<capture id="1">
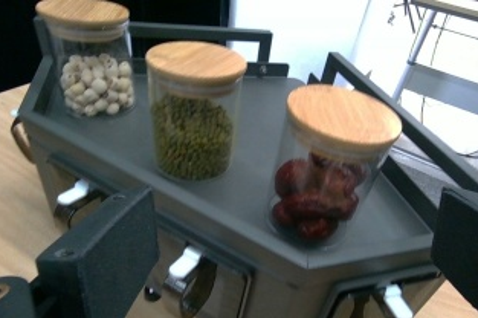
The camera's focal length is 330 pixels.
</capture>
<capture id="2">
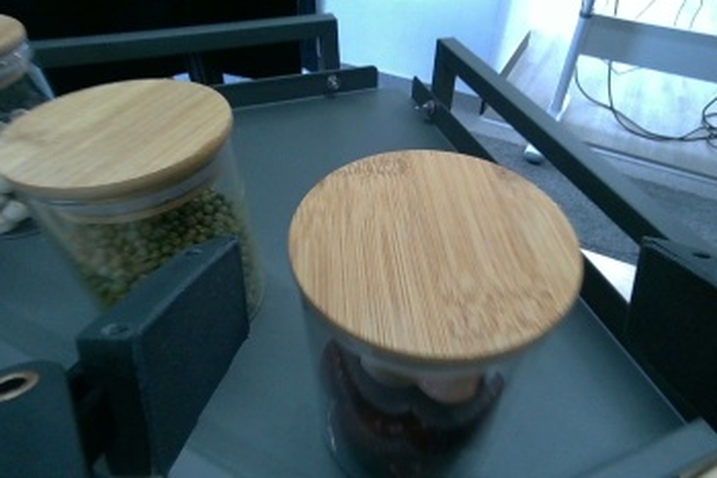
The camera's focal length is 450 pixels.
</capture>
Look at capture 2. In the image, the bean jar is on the left.
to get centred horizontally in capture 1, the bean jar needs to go left.
